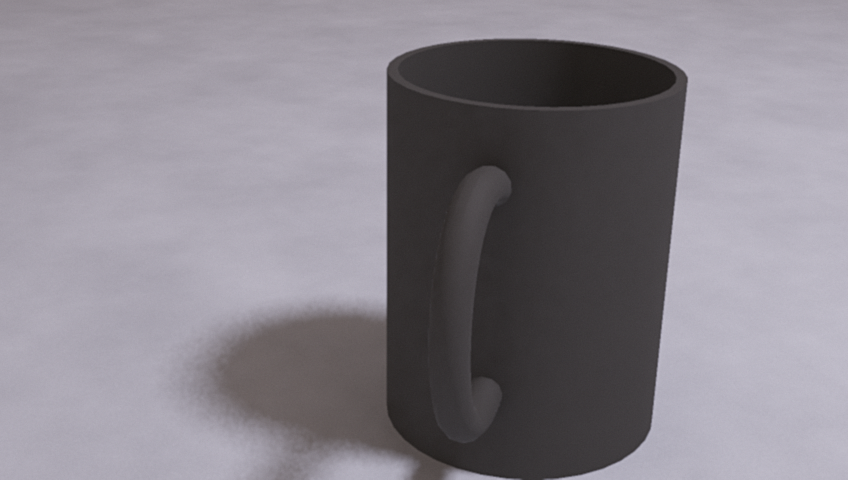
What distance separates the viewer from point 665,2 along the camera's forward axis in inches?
38.67

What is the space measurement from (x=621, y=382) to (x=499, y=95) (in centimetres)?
9.8

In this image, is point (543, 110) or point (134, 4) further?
point (134, 4)

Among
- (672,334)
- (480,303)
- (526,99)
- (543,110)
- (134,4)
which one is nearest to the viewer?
(543,110)

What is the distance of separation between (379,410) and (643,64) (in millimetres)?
129

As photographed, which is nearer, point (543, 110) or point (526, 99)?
point (543, 110)

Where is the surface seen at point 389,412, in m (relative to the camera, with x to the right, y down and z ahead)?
(-0.010, 0.052, 0.334)

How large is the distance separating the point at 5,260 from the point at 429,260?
22.1cm

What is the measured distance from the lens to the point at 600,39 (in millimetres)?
836

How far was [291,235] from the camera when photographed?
1.535ft

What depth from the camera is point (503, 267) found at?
0.283 meters

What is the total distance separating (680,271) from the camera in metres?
0.439

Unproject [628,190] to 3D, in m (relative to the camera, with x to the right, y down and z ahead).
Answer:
(0.051, -0.012, 0.280)

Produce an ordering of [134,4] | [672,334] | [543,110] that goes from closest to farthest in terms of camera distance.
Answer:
[543,110], [672,334], [134,4]

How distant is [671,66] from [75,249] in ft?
0.846

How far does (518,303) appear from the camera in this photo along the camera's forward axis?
28.6 cm

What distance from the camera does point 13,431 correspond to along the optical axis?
325mm

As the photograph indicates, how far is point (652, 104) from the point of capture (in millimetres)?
275

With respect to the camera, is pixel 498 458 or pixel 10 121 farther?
pixel 10 121

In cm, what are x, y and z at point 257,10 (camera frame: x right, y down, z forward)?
(-13.8, -19.0, 92.3)

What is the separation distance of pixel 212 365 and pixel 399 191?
0.343 ft

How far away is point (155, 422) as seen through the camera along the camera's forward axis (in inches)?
13.02

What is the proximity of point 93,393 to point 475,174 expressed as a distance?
155mm
